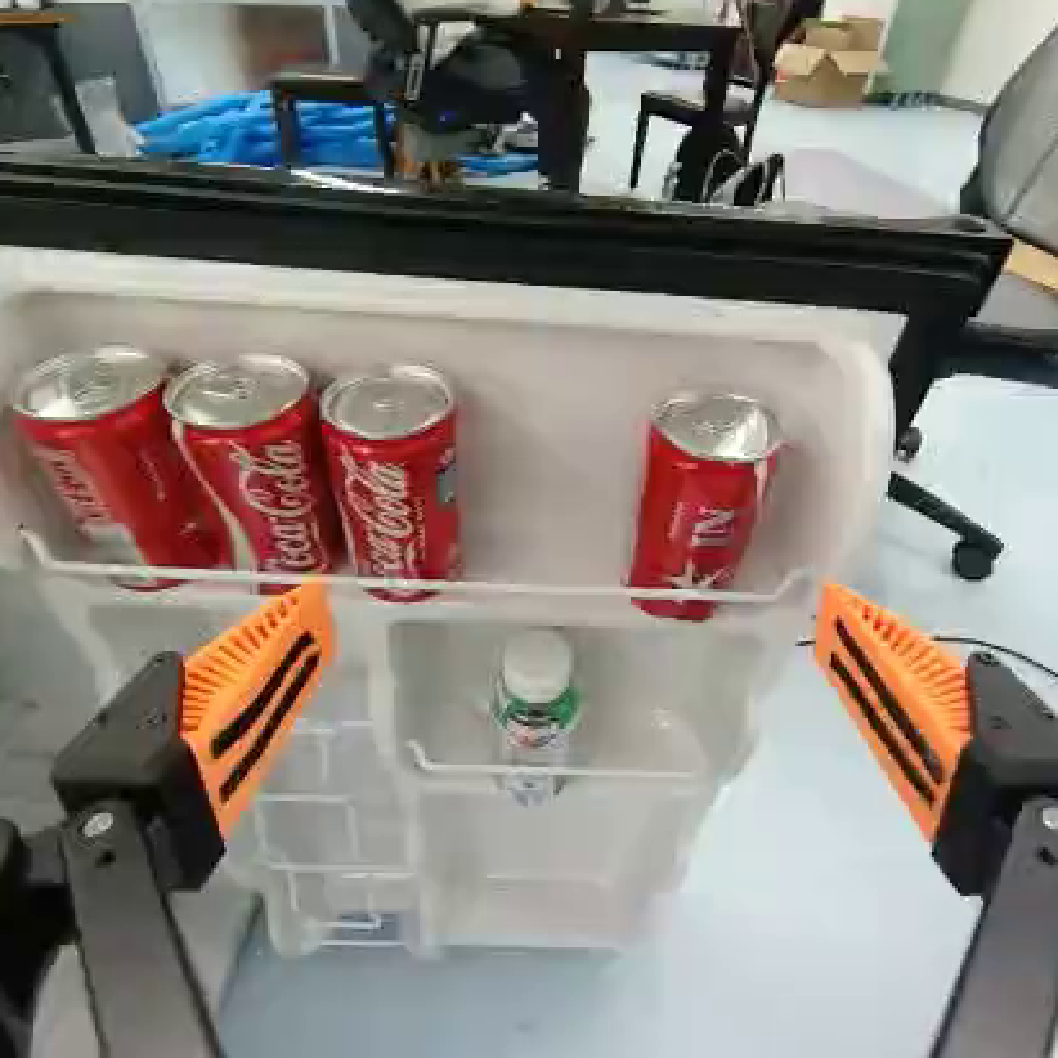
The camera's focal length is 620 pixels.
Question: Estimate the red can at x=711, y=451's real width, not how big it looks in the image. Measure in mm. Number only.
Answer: 49

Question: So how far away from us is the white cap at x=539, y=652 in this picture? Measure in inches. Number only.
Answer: 14.0

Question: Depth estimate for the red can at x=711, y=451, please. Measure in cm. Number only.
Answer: 24.6

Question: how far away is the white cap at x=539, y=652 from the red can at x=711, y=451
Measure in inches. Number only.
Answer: 6.9

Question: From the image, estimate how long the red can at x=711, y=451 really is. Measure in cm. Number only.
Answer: 8.8

